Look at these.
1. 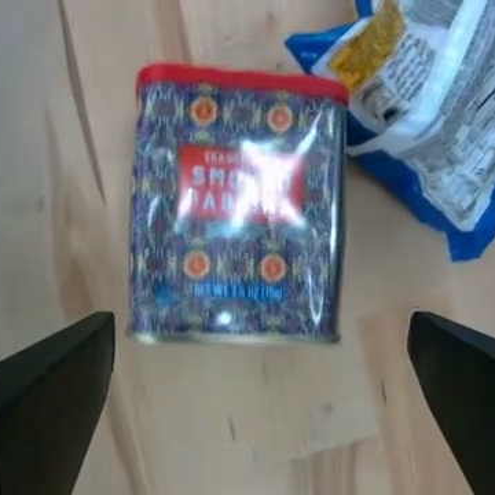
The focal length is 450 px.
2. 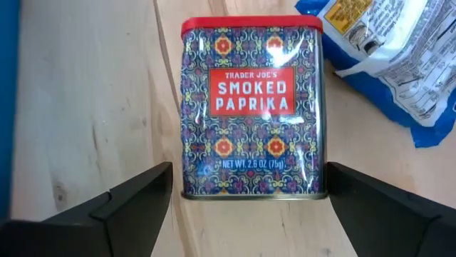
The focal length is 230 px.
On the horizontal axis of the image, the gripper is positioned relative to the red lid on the left.
